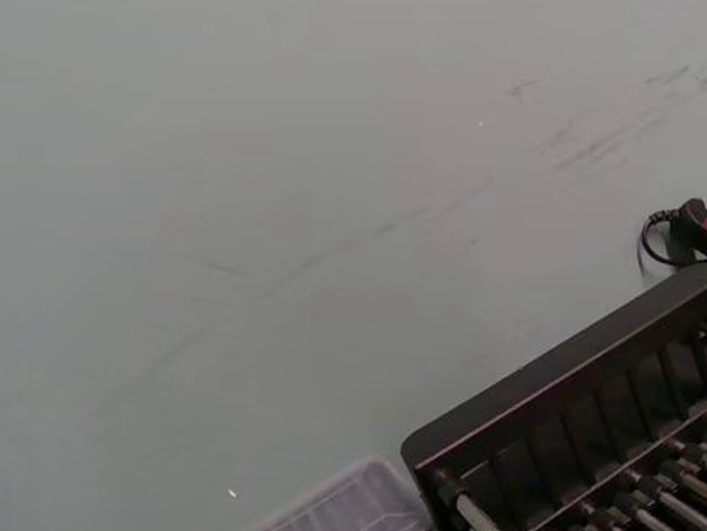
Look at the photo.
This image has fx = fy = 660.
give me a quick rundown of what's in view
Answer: Mostly a bare pale grey-green surface with dark scuff marks running diagonally across it. A black slotted case holding metal-shafted pieces is in the lower right, with part of a clear container beside it at the bottom edge. A black coiled cord or loop shows at the right edge.
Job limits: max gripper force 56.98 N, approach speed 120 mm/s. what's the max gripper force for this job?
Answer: 56.98 N
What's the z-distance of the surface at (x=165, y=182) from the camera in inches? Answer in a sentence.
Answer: From the viewpoint of this photo, the surface at (x=165, y=182) is 15.2 in away.
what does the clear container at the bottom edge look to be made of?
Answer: Translucent plastic
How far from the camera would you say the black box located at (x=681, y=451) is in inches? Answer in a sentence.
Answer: By my estimate, the black box located at (x=681, y=451) is 15.5 in from the camera.
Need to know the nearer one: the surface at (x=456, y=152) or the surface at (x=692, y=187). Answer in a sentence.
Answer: Between the surface at (x=456, y=152) and the surface at (x=692, y=187), the one that comes first in depth is the surface at (x=456, y=152).
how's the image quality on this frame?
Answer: Soft and a bit grainy
